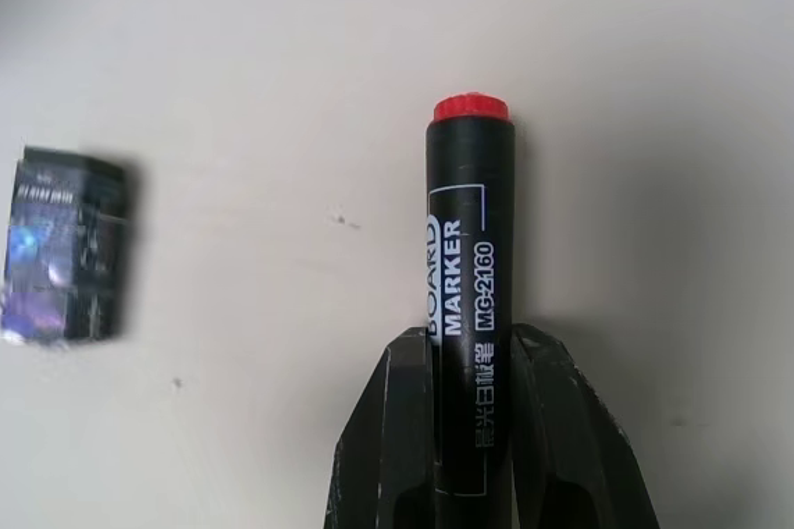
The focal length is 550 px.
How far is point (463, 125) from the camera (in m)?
0.112
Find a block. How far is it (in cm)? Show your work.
Position in the image: (66, 245)
Edge pixels: (54, 343), (80, 155)
Apparent size = sqrt((80 - 54)^2 + (343 - 155)^2) = 190 px
True size: about 4.2 cm
Depth = focal length * true size / apparent size = 550 * 4.2 / 190 = 12.2 cm
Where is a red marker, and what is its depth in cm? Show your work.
Position in the image: (469, 245)
Edge pixels: (427, 334), (511, 334)
Apparent size = 511 - 427 = 84 px
True size: about 1.8 cm
Depth = focal length * true size / apparent size = 550 * 1.8 / 84 = 11.8 cm
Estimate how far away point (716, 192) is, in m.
0.127
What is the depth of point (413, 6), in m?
0.127
